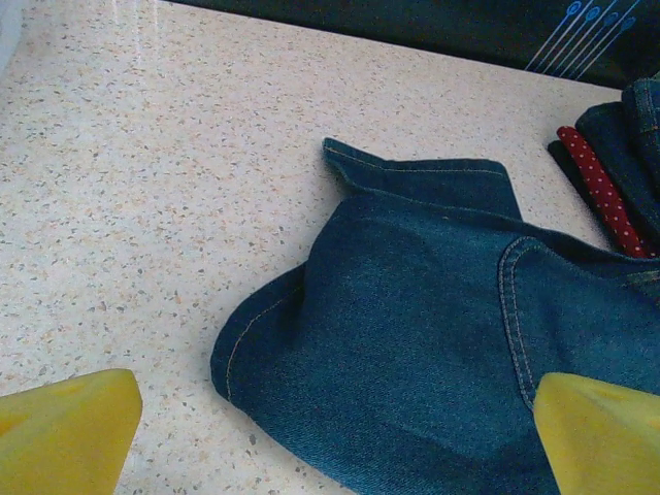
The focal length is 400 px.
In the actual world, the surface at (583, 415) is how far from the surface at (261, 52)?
40.8 cm
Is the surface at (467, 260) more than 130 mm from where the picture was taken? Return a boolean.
true
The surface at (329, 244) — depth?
Maybe 25.8 cm.
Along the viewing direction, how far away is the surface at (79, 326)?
21.8 cm or so.
